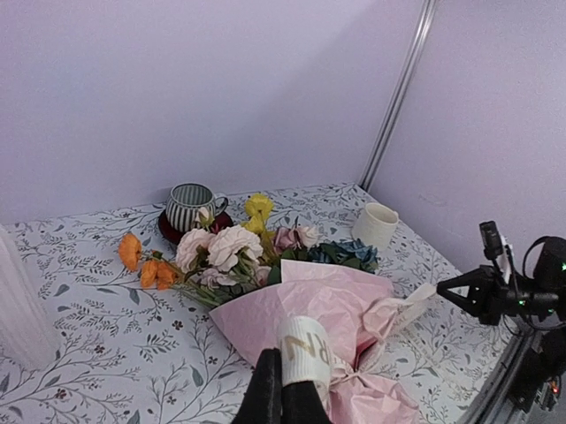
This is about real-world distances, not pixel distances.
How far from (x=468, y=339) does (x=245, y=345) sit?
0.481 m

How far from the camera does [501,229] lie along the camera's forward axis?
66.9 centimetres

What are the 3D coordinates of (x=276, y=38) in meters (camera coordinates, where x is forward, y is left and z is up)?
(0.574, 0.009, 0.362)

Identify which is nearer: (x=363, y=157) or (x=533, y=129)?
(x=533, y=129)

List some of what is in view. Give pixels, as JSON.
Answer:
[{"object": "white ribbed vase", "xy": [15, 306]}]

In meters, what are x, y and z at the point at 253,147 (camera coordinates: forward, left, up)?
(0.717, 0.065, 0.145)

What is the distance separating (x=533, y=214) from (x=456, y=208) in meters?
0.238

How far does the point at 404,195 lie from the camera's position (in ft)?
3.061

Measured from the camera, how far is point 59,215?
526mm

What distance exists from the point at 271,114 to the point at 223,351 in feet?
1.709

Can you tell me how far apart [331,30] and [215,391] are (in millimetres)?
756

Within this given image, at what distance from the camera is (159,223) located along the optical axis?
0.571 m

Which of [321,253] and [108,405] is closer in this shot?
[108,405]

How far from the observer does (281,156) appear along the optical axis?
0.784m

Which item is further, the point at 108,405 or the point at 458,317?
the point at 458,317

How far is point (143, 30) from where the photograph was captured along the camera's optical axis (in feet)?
1.408

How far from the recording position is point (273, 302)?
14.25 inches

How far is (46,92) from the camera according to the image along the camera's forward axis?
0.388m
